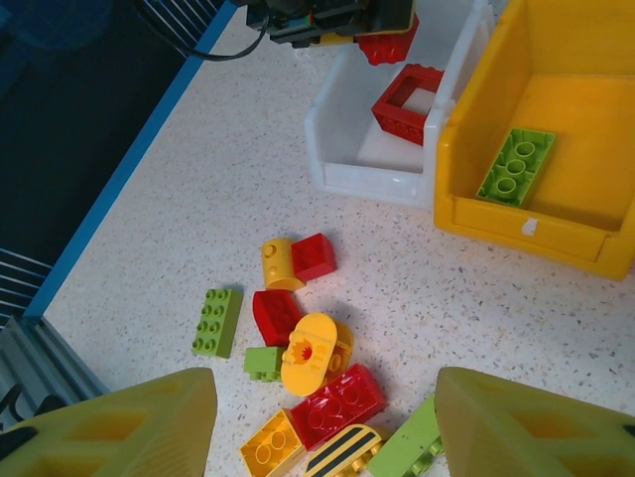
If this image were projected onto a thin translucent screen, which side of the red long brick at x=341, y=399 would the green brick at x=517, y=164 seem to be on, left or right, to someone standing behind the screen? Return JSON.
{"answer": "left"}
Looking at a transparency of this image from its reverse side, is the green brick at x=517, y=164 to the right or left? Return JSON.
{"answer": "left"}
